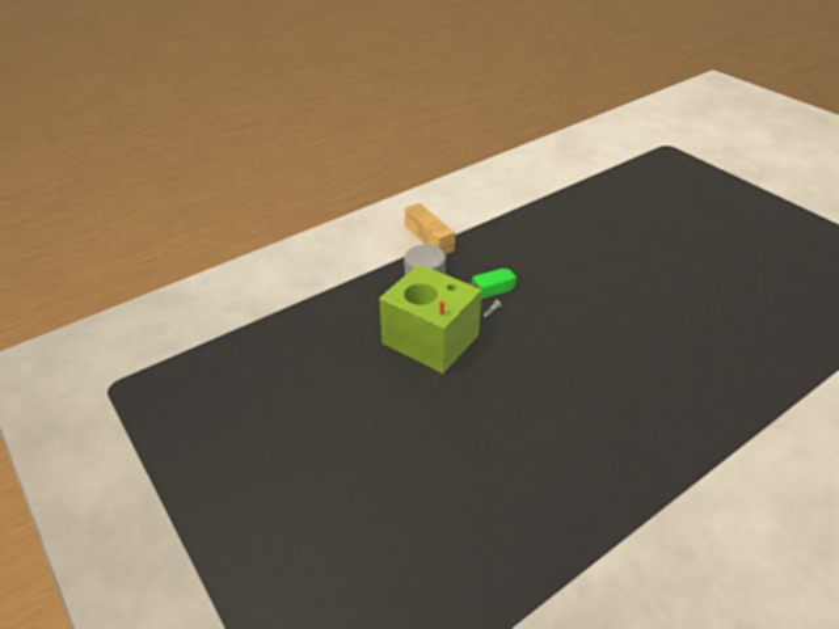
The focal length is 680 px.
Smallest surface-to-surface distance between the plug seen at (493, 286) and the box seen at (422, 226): 55 millimeters
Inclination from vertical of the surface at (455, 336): 0°
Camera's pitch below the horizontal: 41°
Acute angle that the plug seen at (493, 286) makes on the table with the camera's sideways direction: 23°
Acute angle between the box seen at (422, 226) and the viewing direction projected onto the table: 32°
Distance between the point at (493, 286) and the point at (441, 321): 107 millimeters
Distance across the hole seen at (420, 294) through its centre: 27 millimeters
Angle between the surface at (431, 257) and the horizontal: 1°
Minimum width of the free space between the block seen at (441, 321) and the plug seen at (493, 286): 29 millimeters
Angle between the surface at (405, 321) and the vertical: 0°
